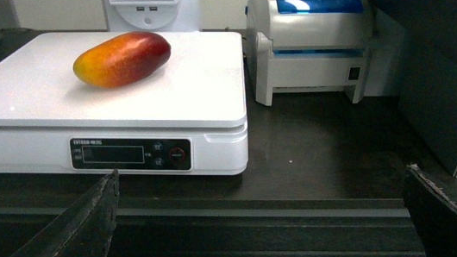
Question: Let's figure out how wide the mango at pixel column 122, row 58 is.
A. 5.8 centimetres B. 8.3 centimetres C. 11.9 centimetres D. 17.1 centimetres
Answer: A

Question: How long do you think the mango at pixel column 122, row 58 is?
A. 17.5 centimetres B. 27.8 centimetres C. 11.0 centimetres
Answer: C

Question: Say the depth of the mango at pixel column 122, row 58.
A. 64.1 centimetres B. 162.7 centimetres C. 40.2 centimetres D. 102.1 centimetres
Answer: C

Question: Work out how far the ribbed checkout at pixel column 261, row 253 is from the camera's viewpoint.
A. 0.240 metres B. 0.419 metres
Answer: B

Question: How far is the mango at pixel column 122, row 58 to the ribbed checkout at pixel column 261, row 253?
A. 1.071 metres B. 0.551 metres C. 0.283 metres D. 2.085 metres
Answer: C

